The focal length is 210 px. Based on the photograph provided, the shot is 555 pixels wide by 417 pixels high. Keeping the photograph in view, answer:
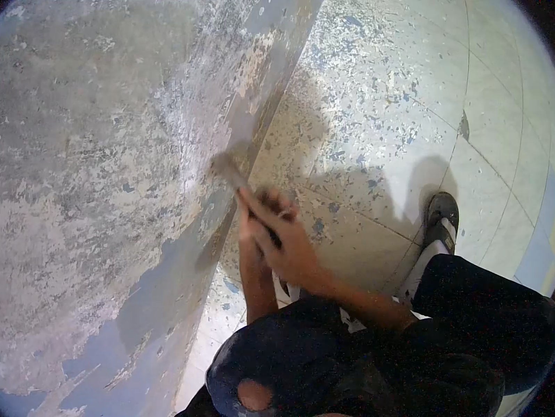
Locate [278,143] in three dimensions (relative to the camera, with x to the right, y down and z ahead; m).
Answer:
(0.004, -0.141, 0.452)

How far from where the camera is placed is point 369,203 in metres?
0.447

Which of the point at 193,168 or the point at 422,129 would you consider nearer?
the point at 193,168

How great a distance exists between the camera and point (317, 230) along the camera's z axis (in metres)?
0.481

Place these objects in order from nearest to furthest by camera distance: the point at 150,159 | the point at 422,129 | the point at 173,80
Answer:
the point at 173,80 → the point at 150,159 → the point at 422,129

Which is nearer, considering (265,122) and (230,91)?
(230,91)

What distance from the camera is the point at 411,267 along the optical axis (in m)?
0.436

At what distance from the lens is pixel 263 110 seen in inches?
14.34

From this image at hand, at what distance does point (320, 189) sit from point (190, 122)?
32.8 cm

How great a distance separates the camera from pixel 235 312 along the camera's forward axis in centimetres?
58.7

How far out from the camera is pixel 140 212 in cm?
16.9

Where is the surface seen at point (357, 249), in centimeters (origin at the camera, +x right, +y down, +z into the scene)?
(18.8, 9.5, 47.2)

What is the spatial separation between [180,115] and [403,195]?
0.463 metres

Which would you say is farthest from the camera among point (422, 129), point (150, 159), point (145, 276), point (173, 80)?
point (422, 129)

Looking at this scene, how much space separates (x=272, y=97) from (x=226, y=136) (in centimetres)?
15.7

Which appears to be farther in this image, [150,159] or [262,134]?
[262,134]

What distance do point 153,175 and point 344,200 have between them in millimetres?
387

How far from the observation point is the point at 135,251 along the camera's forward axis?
180mm

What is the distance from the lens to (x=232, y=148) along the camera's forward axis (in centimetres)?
31.9

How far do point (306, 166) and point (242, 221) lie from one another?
225 millimetres

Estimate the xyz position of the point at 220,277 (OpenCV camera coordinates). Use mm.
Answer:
(-159, 193, 564)

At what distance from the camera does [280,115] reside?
1.422 ft

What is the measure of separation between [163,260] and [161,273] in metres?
0.026
